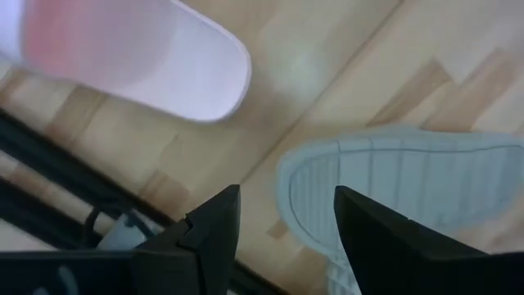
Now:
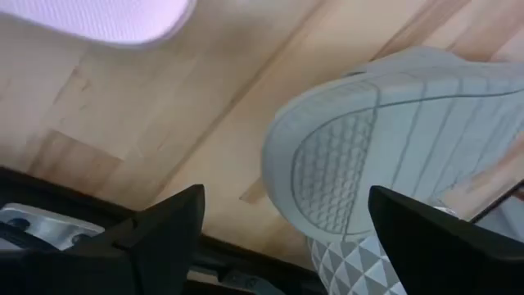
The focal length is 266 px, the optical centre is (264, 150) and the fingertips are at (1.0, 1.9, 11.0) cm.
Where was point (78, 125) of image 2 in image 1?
[171, 168]
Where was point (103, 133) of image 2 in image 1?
[184, 173]
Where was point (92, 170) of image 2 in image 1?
[173, 197]
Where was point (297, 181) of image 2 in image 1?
[293, 199]
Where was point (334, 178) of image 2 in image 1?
[318, 199]
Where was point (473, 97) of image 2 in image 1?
[419, 151]
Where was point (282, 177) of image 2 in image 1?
[284, 195]
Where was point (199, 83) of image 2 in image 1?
[244, 145]
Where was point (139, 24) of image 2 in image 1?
[215, 110]
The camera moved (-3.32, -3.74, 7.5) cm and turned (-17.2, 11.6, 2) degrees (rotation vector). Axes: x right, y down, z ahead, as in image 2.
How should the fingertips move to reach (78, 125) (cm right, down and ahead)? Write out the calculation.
Same point in image 1: (171, 168)
Lens distortion: small
Without the rotation = (171, 168) rotated by (17.2, -11.6, -2) degrees = (101, 89)
Shift in y = 89 - 125 = -36 px
Pixels from centre = 89 - 150 = -61 px
Depth = (focal length * move down - pixels from centre * move ahead) / shift = (266 * (-3.74) - (-61) * 7.5) / (-36) = (-994.84 - (-457.5)) / (-36) = -537.34 / (-36) = 14.9 cm
Right of the camera ≈ -10.6 cm
Down from the camera ≈ -1.4 cm
From the fingertips = (right, down, depth) - fingertips = (-10.6, -1.4, 14.9) - (1.0, 1.9, 11.0) = (-11.6, -3.3, 3.9) cm
Between the fingers? no
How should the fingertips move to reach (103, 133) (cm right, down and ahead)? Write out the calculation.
Same point in image 1: (184, 173)
Lens distortion: small
Without the rotation = (184, 173) rotated by (17.2, -11.6, -2) degrees = (117, 95)
Shift in y = 95 - 133 = -38 px
Pixels from centre = 95 - 150 = -55 px
Depth = (focal length * move down - pixels from centre * move ahead) / shift = (266 * (-3.74) - (-55) * 7.5) / (-38) = (-994.84 - (-412.5)) / (-38) = -582.34 / (-38) = 15.3 cm
Right of the camera ≈ -9.4 cm
Down from the camera ≈ -0.9 cm
From the fingertips = (right, down, depth) - fingertips = (-9.4, -0.9, 15.3) - (1.0, 1.9, 11.0) = (-10.4, -2.8, 4.3) cm
Between the fingers? no
